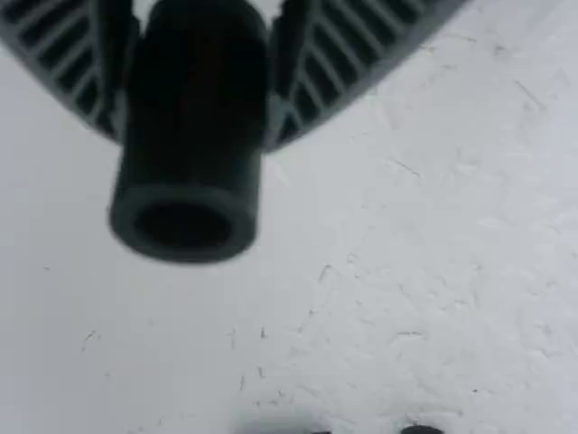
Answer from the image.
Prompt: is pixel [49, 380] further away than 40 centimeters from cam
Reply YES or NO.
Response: NO

